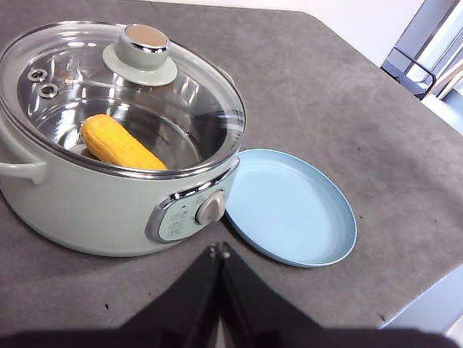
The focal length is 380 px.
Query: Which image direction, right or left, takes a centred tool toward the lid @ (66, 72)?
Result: Left.
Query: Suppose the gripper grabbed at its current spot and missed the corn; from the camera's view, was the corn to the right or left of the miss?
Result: Left.
